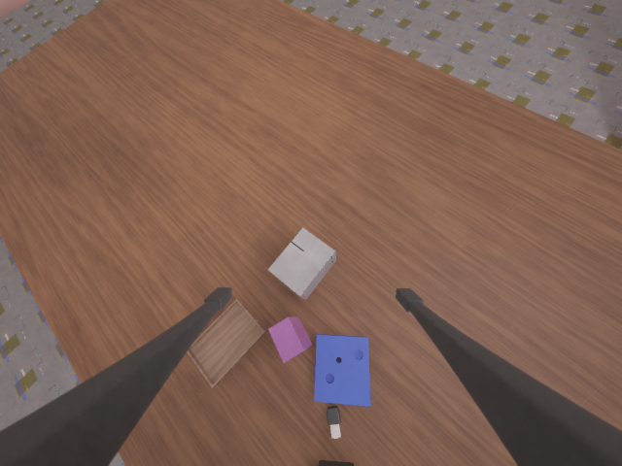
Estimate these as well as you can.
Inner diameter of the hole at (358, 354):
0.013 m
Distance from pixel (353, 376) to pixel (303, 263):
0.166 m
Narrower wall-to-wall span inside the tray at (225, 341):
0.064 m
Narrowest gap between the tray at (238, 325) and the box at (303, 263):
0.069 m
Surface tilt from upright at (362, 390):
90°
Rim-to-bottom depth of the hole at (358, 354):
0.006 m
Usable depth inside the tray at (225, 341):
0.008 m
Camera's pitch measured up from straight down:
21°
